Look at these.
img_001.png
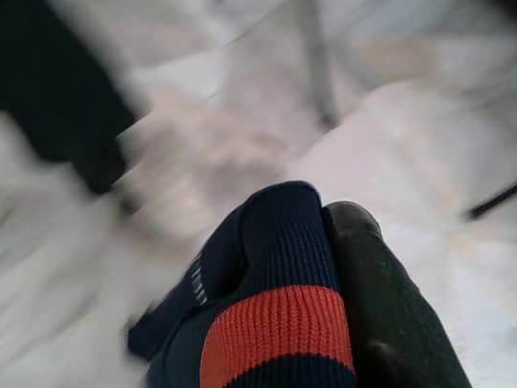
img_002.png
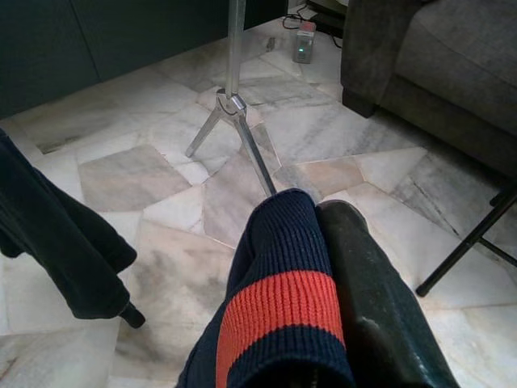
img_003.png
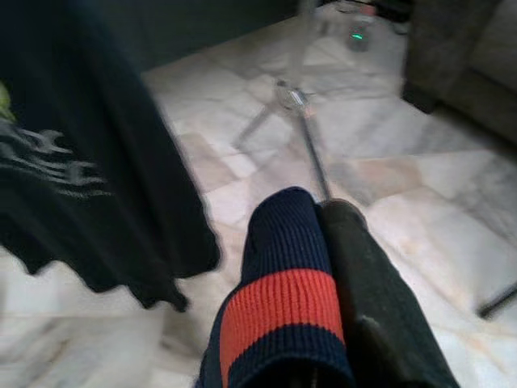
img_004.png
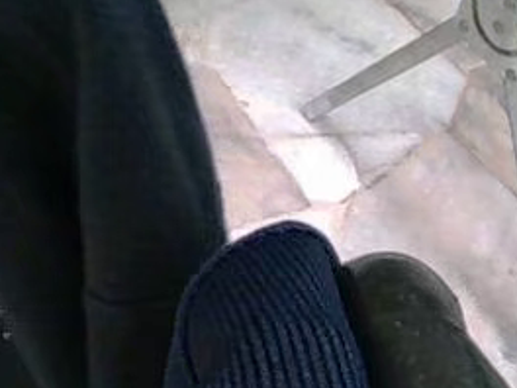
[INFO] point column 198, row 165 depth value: 12.9 centimetres
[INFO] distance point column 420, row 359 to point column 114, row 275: 7.7 centimetres
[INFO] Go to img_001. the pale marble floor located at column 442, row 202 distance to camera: 81.4 centimetres
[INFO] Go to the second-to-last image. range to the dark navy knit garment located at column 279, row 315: 6.0 centimetres
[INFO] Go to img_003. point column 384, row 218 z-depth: 88.3 centimetres
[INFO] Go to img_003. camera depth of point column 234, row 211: 88.5 centimetres
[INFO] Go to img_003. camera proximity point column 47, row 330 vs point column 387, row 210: point column 47, row 330
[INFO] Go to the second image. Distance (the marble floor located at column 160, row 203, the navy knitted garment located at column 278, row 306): 91.8 centimetres
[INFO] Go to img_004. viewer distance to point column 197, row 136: 12.7 centimetres
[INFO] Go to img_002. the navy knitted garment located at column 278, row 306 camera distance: 5.8 centimetres
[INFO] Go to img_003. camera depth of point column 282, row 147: 102.3 centimetres
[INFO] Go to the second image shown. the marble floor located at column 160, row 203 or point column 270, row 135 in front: the marble floor located at column 160, row 203
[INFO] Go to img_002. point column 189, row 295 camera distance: 77.3 centimetres
